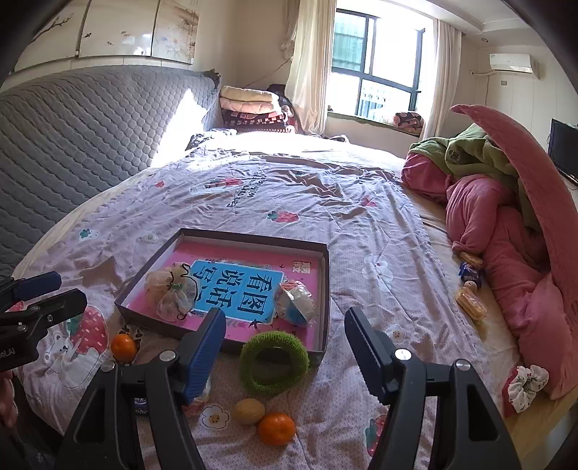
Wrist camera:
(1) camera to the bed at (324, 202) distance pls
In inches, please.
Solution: 24.1 in
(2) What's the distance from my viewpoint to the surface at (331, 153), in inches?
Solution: 45.7 in
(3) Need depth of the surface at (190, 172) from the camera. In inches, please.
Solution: 28.6 in
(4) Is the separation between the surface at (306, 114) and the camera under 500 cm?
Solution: yes
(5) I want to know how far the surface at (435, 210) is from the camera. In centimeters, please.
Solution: 67.9 cm
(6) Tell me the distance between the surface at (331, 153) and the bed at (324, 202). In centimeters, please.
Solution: 70.9 cm
